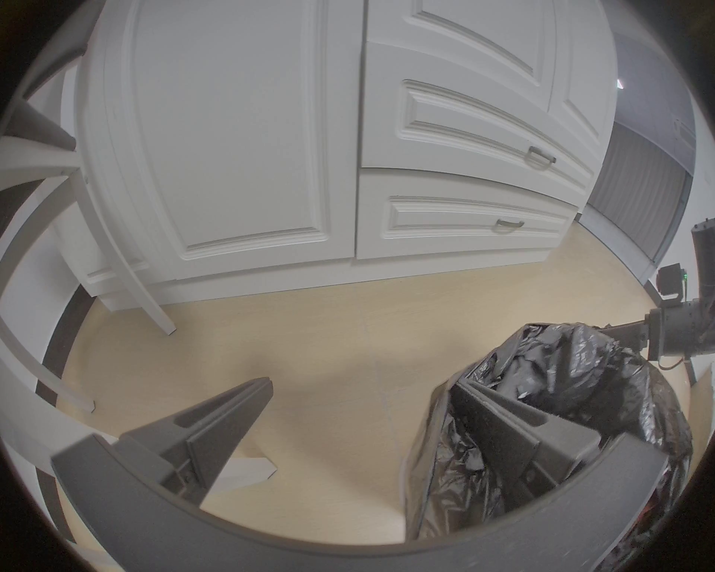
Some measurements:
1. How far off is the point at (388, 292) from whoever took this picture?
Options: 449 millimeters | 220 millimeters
449 millimeters
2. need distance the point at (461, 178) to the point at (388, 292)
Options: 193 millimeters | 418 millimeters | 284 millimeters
284 millimeters
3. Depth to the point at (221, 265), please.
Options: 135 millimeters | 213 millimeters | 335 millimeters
335 millimeters
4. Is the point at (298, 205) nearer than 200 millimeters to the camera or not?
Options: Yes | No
No
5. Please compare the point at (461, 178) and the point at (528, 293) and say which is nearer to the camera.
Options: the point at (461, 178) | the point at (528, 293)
the point at (461, 178)
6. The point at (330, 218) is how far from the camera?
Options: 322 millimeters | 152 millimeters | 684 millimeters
322 millimeters
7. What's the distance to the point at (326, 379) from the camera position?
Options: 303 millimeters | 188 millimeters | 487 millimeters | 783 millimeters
303 millimeters
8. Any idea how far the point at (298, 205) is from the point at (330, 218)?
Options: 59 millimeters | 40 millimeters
59 millimeters
